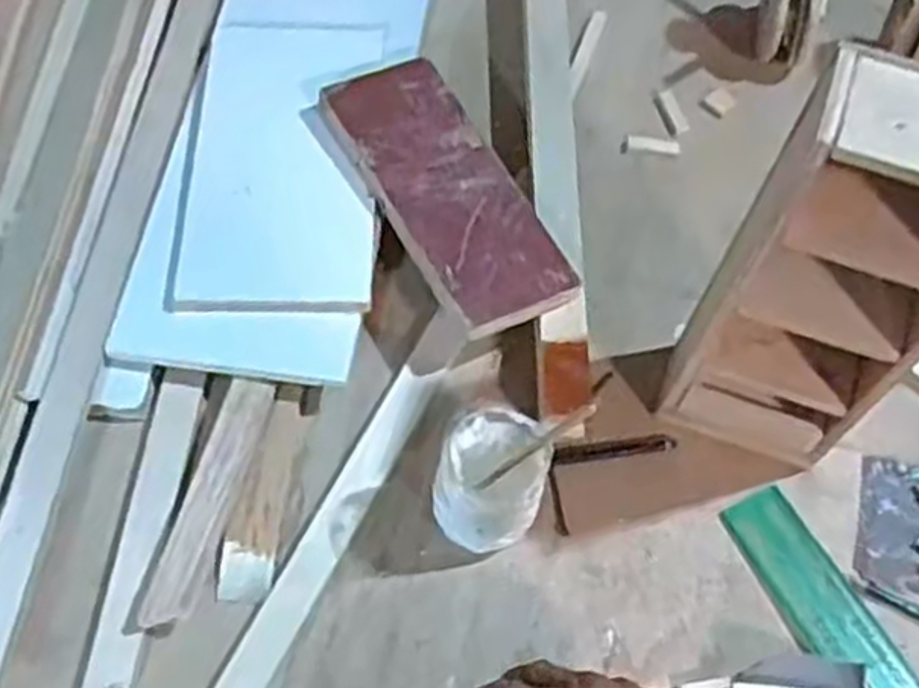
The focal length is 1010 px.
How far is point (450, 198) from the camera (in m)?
0.694
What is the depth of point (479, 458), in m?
0.595
